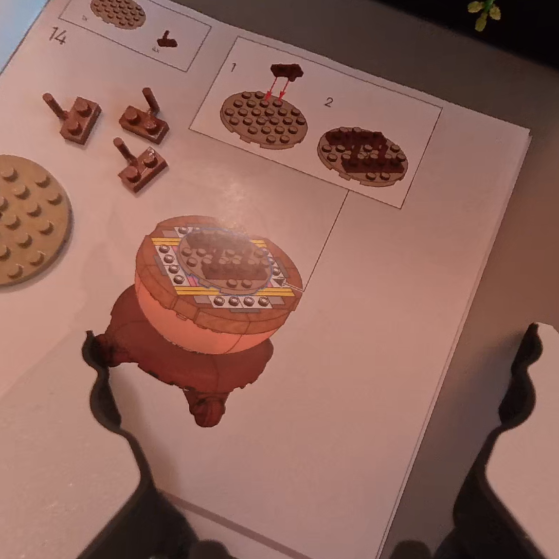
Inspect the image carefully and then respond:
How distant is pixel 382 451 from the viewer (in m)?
0.116

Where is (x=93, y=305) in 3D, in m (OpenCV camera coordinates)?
(-0.063, 0.012, 0.142)

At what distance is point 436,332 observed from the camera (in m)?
0.128

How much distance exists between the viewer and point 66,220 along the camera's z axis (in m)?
0.152

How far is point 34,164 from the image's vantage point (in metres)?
0.160

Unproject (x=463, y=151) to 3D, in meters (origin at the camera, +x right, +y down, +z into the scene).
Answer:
(0.069, -0.046, 0.151)

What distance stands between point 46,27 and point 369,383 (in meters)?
0.188

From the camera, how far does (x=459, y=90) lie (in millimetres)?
160

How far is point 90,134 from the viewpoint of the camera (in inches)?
6.51

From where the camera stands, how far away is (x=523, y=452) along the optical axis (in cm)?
6.7

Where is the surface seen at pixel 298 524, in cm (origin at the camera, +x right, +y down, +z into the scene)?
(0.6, 7.7, 11.1)

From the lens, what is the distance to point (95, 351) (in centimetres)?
11.4

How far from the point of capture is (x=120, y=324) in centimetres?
13.9
